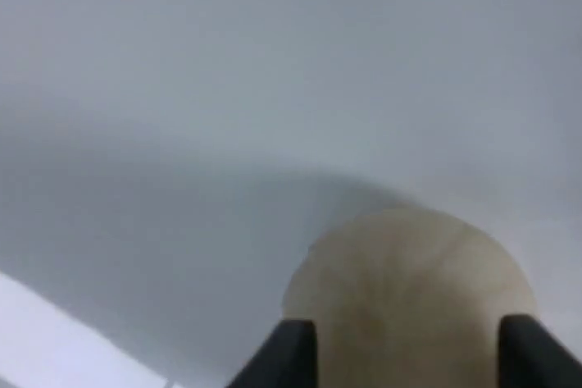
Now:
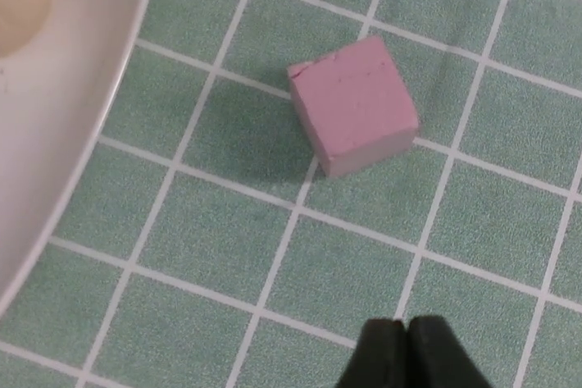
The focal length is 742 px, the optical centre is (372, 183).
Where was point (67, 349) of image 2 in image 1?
out of view
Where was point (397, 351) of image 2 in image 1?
on the gripper
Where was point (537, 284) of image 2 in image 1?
out of view
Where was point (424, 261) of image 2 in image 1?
out of view
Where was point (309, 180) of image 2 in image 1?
out of view
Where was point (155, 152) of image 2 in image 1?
out of view
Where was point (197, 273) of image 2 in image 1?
out of view
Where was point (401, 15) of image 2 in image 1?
out of view
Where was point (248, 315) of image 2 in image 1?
out of view
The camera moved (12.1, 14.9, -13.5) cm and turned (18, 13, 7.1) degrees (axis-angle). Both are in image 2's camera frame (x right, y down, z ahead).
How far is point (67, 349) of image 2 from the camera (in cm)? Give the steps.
Same point in image 1: out of view, so can't triangulate
Depth ≈ 27.0 cm
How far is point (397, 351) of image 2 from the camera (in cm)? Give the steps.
Same point in image 1: it moves with the camera, so can't triangulate
Depth ≈ 10.1 cm
